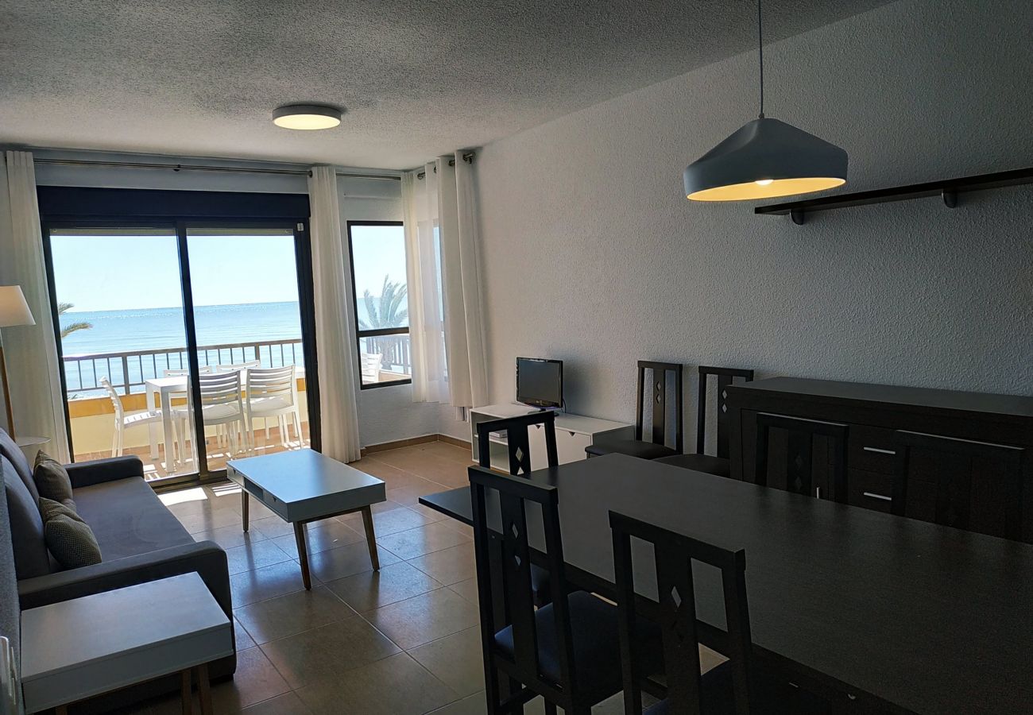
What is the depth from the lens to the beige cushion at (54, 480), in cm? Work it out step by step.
Edge pixels: (38, 451), (74, 510)
True size across the line of sight ≈ 33.9 cm
Apparent size = √((74 - 38)² + (510 - 451)²) = 69 px
Focal length ≈ 710 px
Depth = focal length × true size / apparent size = 710 × 33.9 / 69 = 348.8 cm
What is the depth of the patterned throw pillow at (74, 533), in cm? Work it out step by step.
Edge pixels: (48, 498), (72, 569)
True size across the line of sight ≈ 27.5 cm
Apparent size = √((72 - 48)² + (569 - 498)²) = 75 px
Depth = focal length × true size / apparent size = 710 × 27.5 / 75 = 260.3 cm
